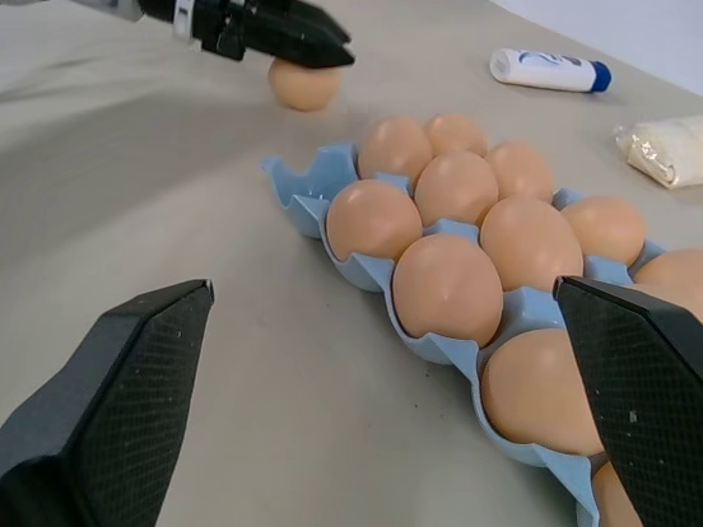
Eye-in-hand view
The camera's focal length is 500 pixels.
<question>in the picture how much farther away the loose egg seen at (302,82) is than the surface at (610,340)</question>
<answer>27.1 centimetres</answer>
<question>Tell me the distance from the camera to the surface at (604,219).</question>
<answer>23.6 centimetres</answer>
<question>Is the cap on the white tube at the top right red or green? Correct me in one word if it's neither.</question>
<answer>Blue</answer>
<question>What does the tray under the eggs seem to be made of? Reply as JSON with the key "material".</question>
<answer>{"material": "plastic"}</answer>
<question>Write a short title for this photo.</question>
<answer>Robot grippers handling brown eggs</answer>
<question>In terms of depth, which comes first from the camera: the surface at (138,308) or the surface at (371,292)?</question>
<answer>The surface at (138,308)</answer>
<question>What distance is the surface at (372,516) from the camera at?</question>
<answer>15.7 centimetres</answer>
